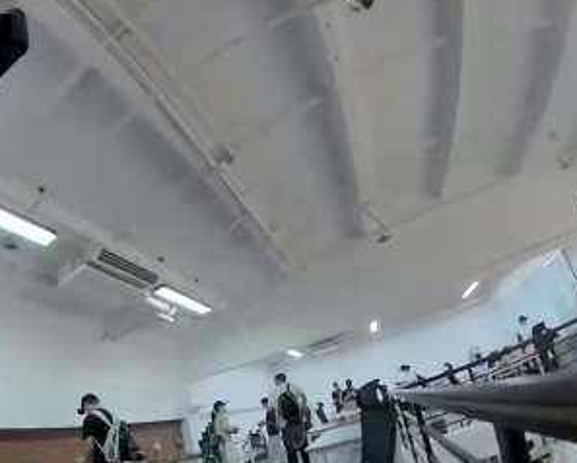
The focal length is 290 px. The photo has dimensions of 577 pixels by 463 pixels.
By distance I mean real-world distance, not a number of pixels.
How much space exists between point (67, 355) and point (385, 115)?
15.772ft

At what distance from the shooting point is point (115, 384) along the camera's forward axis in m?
3.267

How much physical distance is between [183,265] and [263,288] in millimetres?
1660

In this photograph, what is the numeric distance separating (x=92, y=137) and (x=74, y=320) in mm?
2601

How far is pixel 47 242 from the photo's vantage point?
2012 millimetres

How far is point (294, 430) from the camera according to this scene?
3.450 meters

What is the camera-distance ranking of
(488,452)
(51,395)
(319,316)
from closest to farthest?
1. (51,395)
2. (488,452)
3. (319,316)

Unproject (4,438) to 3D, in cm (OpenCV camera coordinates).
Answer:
(-288.0, 192.0, 157.1)

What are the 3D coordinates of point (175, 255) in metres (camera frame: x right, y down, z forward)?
(-1.463, 0.272, 3.658)

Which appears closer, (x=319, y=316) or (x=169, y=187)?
(x=169, y=187)

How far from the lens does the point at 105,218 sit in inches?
109.35

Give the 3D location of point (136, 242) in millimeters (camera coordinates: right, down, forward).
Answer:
(-1769, 54, 3196)

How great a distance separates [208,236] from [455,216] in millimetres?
3815

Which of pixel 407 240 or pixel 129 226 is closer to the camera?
pixel 129 226

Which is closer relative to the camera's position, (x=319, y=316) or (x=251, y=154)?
(x=251, y=154)

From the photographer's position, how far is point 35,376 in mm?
2290

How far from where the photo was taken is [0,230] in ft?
6.728

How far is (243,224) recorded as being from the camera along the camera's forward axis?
11.637 feet

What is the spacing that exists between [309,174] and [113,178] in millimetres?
2141

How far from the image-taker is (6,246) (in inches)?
71.09

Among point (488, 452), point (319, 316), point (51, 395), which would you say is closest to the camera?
point (51, 395)

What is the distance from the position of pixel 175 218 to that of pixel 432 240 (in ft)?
12.496

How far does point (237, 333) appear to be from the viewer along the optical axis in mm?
4799
